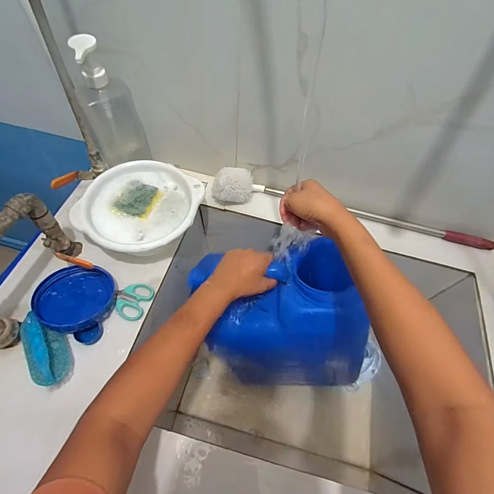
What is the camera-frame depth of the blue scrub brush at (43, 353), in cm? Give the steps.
Opposite edges: (30, 311), (51, 387)
Physical size across the view ≈ 11.9 cm
Apparent size = √((51 − 30)² + (387 − 311)²) = 79 px
Focal length ≈ 300 px
Depth = focal length × physical size ÷ apparent size = 300 × 11.9 ÷ 79 = 45.2 cm
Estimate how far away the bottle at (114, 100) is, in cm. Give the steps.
Opposite edges: (83, 33), (128, 161)
Physical size across the view ≈ 23.6 cm
Apparent size = √((128 − 83)² + (161 − 33)²) = 136 px
Depth = focal length × physical size ÷ apparent size = 300 × 23.6 ÷ 136 = 52.1 cm
